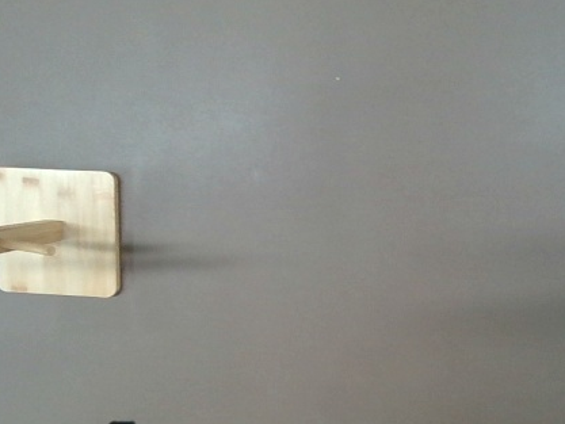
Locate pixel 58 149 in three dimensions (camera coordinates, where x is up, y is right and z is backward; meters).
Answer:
(0.076, -0.278, -0.689)

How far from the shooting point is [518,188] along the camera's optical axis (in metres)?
0.62

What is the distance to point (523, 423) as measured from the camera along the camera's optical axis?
2.074ft

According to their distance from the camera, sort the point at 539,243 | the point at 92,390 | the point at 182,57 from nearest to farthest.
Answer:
1. the point at 539,243
2. the point at 182,57
3. the point at 92,390

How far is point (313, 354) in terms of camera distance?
66.3cm

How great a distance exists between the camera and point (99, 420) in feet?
2.32

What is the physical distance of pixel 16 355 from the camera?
71.5 cm

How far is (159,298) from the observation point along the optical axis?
0.68m

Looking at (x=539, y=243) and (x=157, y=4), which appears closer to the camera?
(x=539, y=243)

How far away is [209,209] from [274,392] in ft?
0.82

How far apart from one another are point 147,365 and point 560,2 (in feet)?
2.21

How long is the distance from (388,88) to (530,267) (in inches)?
11.00

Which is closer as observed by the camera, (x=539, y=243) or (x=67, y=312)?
(x=539, y=243)

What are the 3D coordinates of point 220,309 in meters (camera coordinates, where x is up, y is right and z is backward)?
(-0.126, -0.079, -0.675)

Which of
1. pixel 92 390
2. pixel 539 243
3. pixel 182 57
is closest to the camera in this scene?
pixel 539 243

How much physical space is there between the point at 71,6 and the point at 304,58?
29.0cm

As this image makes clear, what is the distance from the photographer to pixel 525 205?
2.028ft

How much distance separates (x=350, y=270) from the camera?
65.0 centimetres

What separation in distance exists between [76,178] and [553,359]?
0.64 meters

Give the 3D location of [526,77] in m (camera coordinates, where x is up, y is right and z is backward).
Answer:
(0.158, 0.287, -0.610)

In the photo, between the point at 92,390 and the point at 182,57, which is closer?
the point at 182,57

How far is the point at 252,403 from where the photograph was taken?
26.66 inches

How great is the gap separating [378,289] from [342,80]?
25.8 cm
